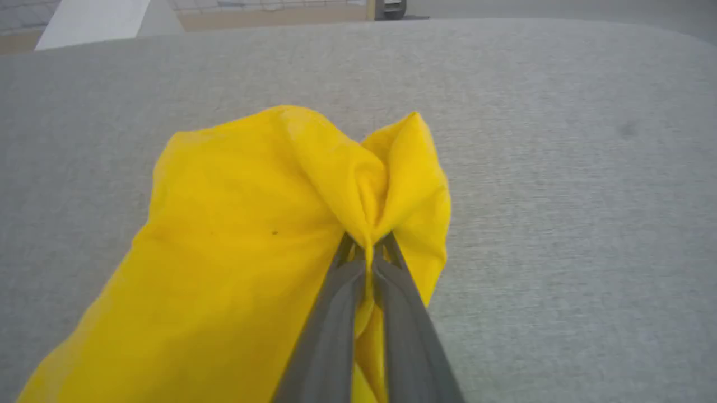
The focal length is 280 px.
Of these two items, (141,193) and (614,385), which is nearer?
(614,385)

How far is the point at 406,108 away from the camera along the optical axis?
18.2cm

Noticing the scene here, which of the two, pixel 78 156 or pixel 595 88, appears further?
pixel 595 88

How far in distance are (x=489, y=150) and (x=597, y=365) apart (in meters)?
0.122

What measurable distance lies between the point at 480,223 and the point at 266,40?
204 millimetres

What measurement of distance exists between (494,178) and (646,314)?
0.103m

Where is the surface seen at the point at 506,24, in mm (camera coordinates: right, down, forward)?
(123, -147, 227)

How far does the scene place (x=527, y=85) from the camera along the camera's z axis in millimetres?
194

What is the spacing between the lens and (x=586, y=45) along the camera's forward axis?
219 millimetres

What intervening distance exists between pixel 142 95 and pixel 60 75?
79mm

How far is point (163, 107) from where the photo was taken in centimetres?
18.0

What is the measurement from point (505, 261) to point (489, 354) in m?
0.045

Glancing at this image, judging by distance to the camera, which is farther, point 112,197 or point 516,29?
point 516,29

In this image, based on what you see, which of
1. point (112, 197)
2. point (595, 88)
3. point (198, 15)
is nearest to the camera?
point (112, 197)

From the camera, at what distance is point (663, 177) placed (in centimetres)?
16.8

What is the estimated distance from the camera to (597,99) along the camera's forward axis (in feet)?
0.630

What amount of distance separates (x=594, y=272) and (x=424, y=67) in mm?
165

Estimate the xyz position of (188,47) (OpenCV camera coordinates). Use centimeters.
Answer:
(-13.1, -11.8, 20.8)

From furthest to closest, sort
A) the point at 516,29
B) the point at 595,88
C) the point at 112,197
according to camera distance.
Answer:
1. the point at 516,29
2. the point at 595,88
3. the point at 112,197

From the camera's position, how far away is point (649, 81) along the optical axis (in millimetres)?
204

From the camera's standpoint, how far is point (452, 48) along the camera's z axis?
21.1 cm

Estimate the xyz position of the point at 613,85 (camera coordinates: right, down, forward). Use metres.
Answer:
(0.189, -0.085, 0.199)

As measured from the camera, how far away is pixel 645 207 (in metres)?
0.159
